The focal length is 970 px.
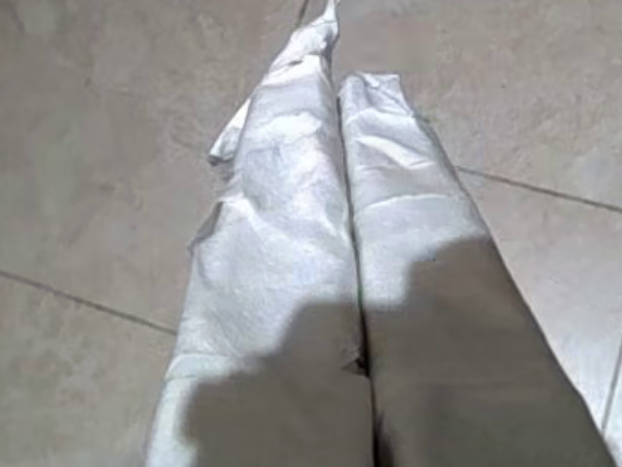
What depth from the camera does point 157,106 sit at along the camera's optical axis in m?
0.93

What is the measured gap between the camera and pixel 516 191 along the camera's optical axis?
2.781 ft

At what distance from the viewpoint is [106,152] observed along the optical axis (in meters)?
0.93

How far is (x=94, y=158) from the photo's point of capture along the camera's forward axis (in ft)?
3.07

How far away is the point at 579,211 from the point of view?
2.738 ft

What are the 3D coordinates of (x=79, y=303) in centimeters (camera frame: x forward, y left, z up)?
(90.8, 21.8, -6.4)

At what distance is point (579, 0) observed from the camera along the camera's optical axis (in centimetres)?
87.4

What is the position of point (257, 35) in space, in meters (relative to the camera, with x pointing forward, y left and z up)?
(0.926, 0.054, 0.191)

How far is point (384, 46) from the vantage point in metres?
0.90

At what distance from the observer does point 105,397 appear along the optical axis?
2.908 feet

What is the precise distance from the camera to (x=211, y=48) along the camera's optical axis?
3.059 feet

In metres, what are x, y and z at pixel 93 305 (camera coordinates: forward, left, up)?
(0.905, 0.205, -0.065)
